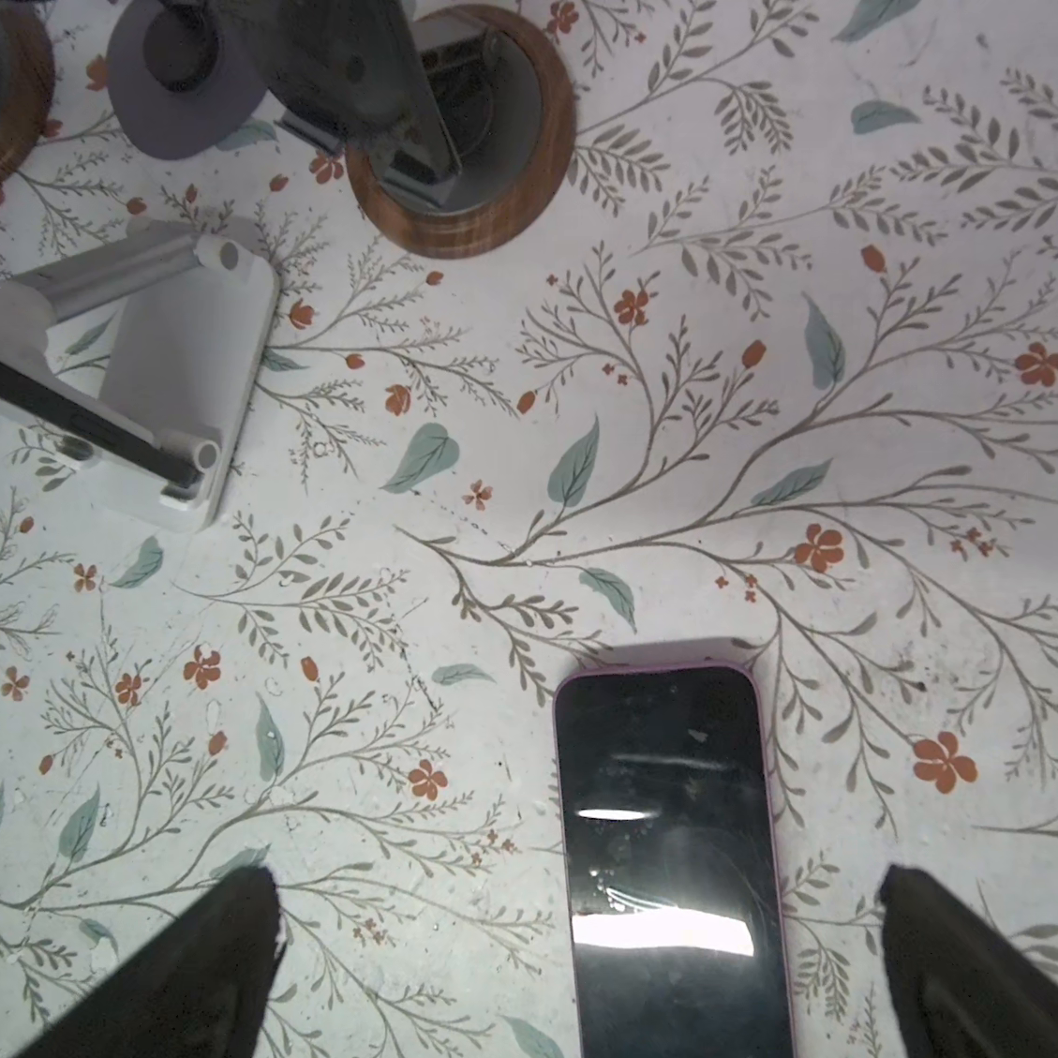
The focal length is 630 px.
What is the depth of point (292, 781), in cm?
24.5
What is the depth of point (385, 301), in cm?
25.2
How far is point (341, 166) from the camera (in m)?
0.260
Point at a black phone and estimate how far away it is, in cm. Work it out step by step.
Position in the image: (684, 1009)
Opposite edges: (569, 908), (777, 891)
Size in the image = √((777 - 569)² + (908 - 891)²) = 209 px
Actual size ≈ 6.9 cm
Distance = focal length × actual size / size in the image = 630 × 6.9 / 209 = 20.8 cm
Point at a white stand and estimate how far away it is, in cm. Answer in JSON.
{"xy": [197, 287], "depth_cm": 25.7}
